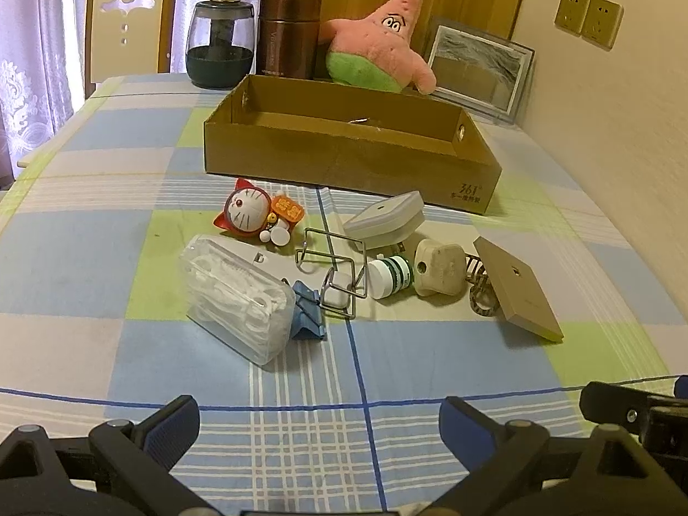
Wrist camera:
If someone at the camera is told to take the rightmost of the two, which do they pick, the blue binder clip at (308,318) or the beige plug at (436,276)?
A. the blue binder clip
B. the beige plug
B. the beige plug
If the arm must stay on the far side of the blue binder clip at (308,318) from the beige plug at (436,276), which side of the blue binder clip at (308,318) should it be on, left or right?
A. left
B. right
A. left
